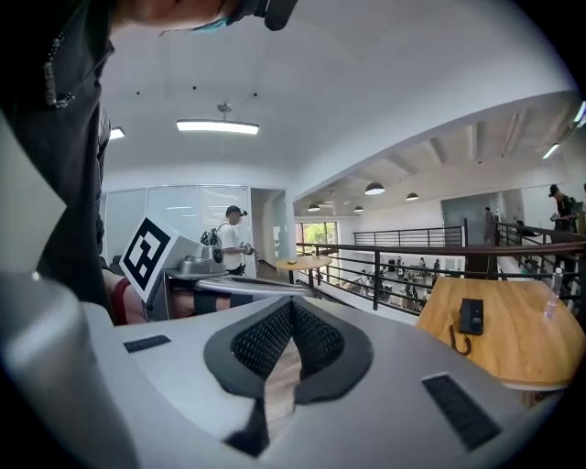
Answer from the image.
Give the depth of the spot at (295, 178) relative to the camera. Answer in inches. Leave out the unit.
125.7
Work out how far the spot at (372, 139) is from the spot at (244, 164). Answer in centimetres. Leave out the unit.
251.2
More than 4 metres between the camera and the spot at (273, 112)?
No.
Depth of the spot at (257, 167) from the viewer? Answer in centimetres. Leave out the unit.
292.7
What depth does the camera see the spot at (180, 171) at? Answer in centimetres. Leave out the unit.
222.6
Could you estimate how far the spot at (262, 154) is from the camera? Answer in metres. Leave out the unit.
2.961
